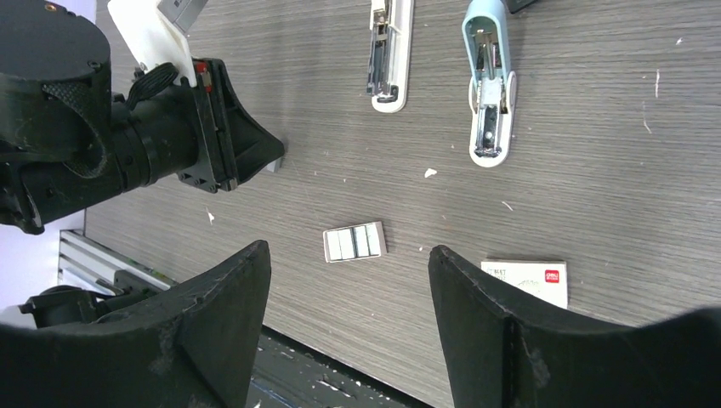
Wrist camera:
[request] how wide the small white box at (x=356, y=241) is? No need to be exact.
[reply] ~29 mm
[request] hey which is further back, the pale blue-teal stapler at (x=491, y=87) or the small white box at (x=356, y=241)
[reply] the small white box
